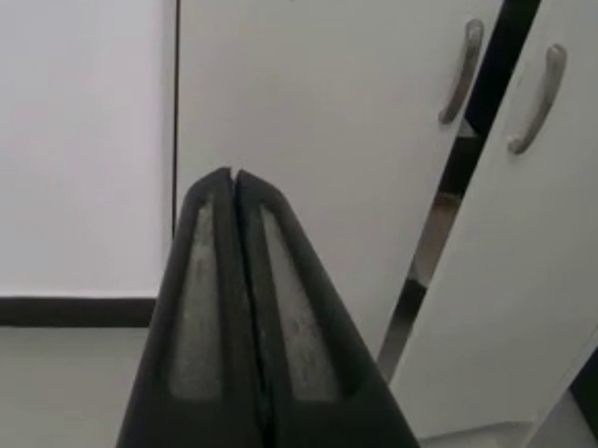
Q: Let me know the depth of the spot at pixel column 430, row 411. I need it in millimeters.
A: about 802 mm
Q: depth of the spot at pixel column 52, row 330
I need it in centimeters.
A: about 94.6 cm
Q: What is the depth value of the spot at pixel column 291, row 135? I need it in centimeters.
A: about 50.1 cm
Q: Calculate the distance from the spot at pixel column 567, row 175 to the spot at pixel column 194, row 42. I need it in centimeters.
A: about 31.7 cm
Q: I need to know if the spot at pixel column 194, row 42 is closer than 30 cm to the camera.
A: no
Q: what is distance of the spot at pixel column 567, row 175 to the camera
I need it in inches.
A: about 22.6 in
